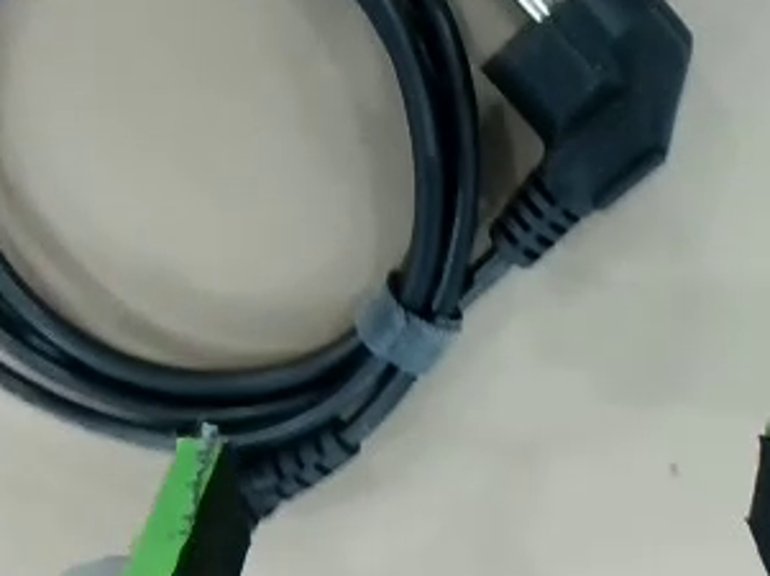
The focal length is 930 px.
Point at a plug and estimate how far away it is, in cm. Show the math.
Location: (592, 72)
Opposite edges: (504, 97), (682, 86)
Size in pixels = sqrt((682 - 504)^2 + (97 - 86)^2) = 178 px
Physical size ≈ 3.4 cm
Distance = focal length * physical size / size in pixels = 930 * 3.4 / 178 = 17.8 cm
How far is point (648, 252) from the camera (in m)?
0.209
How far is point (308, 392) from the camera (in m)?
0.206
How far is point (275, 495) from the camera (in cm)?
20.6
